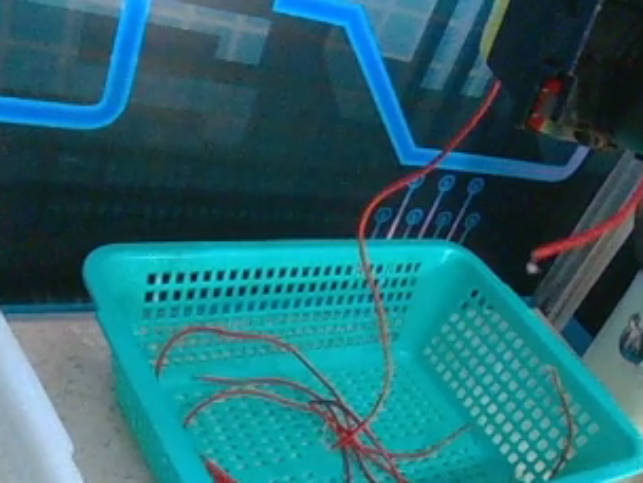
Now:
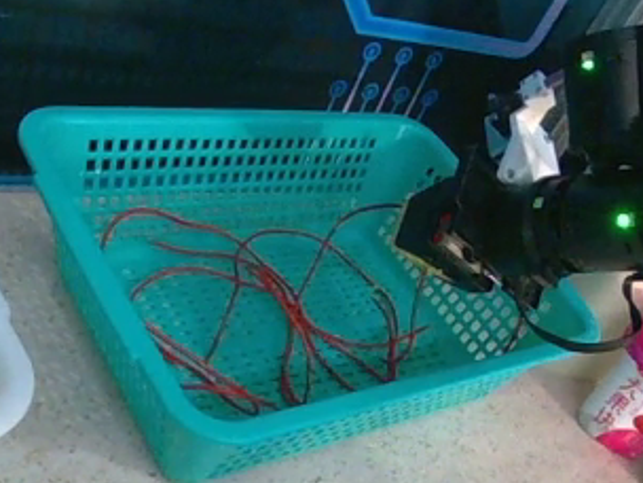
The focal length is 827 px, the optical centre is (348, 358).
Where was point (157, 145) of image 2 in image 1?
[212, 276]
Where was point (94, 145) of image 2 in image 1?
[152, 278]
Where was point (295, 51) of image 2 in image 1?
[342, 183]
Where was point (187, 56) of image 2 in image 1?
[240, 190]
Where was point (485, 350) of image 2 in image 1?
[533, 471]
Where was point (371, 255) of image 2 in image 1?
[417, 375]
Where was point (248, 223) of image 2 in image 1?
[297, 347]
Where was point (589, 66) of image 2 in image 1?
moved
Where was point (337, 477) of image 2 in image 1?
out of view
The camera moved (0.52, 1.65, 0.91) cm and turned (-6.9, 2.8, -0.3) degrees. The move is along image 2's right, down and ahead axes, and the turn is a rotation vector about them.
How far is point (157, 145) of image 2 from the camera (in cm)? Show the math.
In image 1: (212, 276)
Lens distortion: small
Corrected for the turn = (212, 276) rotated by (6.9, -2.8, 0.3) degrees = (168, 172)
Shift in y = 172 − 145 = 27 px
Pixels from centre = 172 − 358 = -186 px
Depth = (focal length × move down − pixels from centre × move ahead) ÷ shift = (827 × 1.65 − (-186) × 0.91) ÷ 27 = (1364.55 − (-169.26)) ÷ 27 = 1533.81 ÷ 27 = 56.8 cm
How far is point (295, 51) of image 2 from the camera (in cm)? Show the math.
In image 1: (342, 183)
Lens distortion: small
Corrected for the turn = (342, 183) rotated by (6.9, -2.8, 0.3) degrees = (302, 75)
Shift in y = 75 − 51 = 24 px
Pixels from centre = 75 − 358 = -283 px
Depth = (focal length × move down − pixels from centre × move ahead) ÷ shift = (827 × 1.65 − (-283) × 0.91) ÷ 24 = (1364.55 − (-257.53)) ÷ 24 = 1622.08 ÷ 24 = 67.6 cm
